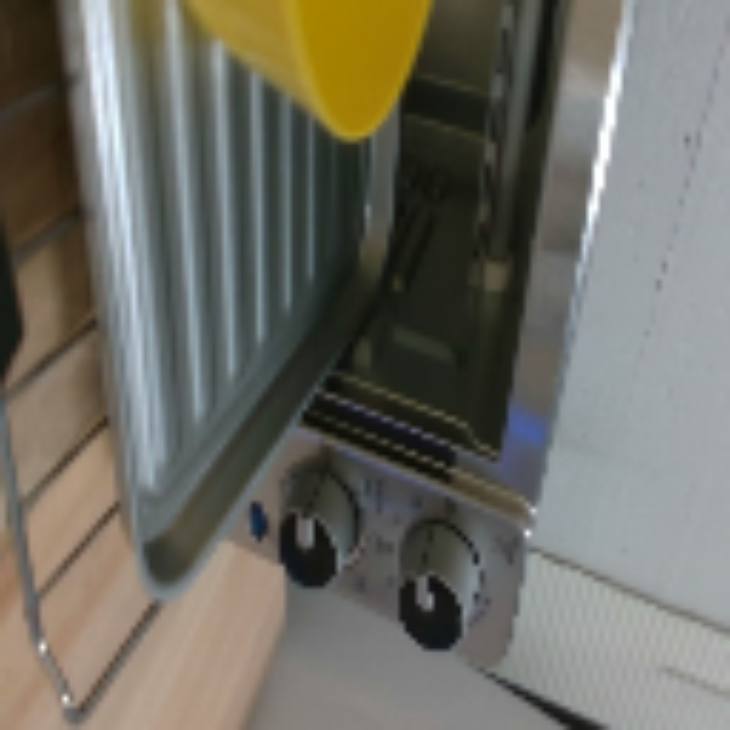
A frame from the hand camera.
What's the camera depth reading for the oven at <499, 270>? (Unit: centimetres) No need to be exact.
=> 38
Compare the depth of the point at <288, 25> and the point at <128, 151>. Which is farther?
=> point at <128, 151>
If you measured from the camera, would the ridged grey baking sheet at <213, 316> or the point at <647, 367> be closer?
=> ridged grey baking sheet at <213, 316>
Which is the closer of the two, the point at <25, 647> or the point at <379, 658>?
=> point at <25, 647>
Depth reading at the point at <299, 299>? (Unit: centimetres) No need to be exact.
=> 31
